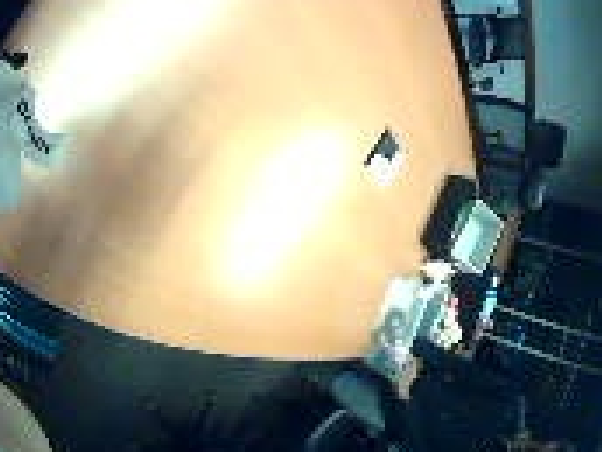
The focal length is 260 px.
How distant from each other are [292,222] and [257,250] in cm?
10.9

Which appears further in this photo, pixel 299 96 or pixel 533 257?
pixel 533 257

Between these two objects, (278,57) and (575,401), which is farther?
(575,401)

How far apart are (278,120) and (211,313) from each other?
1.424ft

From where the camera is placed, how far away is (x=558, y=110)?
6.036 feet

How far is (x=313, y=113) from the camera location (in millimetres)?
597

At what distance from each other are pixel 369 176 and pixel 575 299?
5.081m

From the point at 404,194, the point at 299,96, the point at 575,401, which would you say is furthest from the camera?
the point at 575,401

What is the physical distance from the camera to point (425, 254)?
124.4 cm

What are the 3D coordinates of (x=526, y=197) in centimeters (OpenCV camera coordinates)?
(178.2, -21.0, 158.8)

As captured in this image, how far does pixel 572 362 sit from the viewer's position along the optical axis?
2.124m

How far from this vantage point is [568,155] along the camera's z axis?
7.124 ft

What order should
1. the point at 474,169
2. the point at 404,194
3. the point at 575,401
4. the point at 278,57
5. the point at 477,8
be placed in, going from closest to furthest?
1. the point at 278,57
2. the point at 404,194
3. the point at 474,169
4. the point at 477,8
5. the point at 575,401

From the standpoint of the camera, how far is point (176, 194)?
0.472 metres

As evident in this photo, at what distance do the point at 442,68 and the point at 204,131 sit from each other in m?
1.001

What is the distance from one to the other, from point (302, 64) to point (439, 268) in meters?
1.106

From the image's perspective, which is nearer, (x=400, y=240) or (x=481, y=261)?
(x=400, y=240)

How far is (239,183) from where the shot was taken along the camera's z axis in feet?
1.781

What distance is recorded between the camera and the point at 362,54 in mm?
623

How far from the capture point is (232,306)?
1.993ft

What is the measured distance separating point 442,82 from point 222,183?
998mm

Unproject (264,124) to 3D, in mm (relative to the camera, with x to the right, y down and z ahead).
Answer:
(-83, -204, 534)

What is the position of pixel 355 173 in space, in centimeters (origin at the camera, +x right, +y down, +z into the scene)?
(15.3, -15.3, 74.9)
